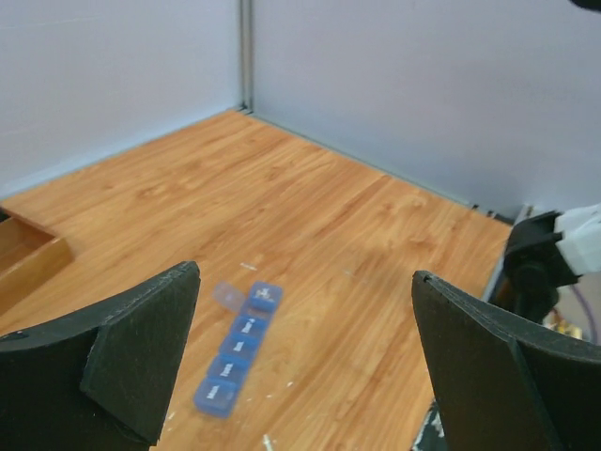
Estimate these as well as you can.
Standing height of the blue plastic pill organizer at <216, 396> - 3.0cm.
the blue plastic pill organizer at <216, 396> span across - 4.0cm.
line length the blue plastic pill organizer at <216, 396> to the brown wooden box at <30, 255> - 30.3cm.
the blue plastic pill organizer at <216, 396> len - 16.8cm.
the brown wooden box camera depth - 45.3cm.
